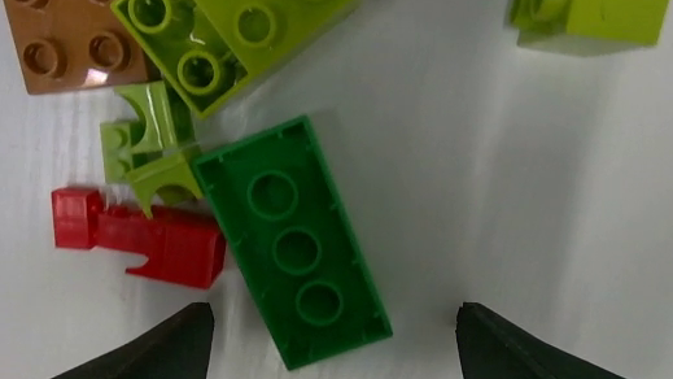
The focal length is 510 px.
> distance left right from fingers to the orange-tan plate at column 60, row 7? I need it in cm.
Left 6.4 cm
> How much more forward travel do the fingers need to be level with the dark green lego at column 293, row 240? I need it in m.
0.009 m
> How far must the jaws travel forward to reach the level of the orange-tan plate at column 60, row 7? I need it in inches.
1.6 in
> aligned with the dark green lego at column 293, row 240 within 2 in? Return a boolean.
True
